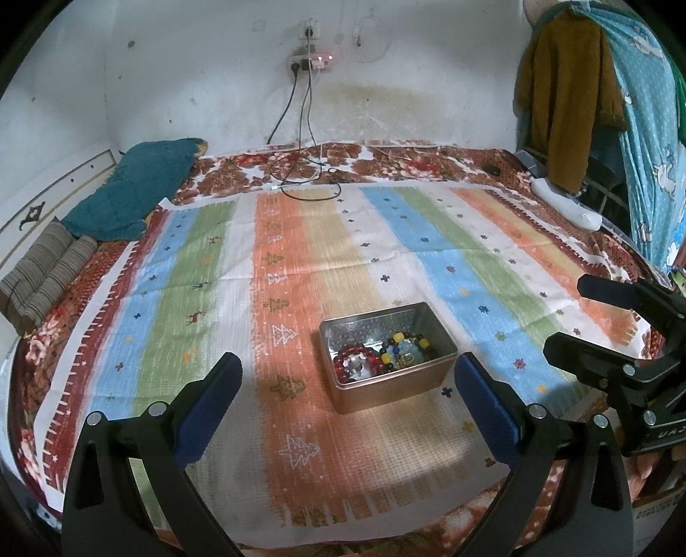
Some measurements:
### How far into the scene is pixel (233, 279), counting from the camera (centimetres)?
About 44.4 centimetres from the camera.

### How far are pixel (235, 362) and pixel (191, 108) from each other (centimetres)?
approx 119.2 centimetres

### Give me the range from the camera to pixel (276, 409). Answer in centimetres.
The camera is 26.6 centimetres from pixel (276, 409).

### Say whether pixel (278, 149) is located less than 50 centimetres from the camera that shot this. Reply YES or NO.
NO

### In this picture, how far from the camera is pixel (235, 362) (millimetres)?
Looks like 106 millimetres.

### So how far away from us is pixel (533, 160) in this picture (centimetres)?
About 103.6 centimetres.

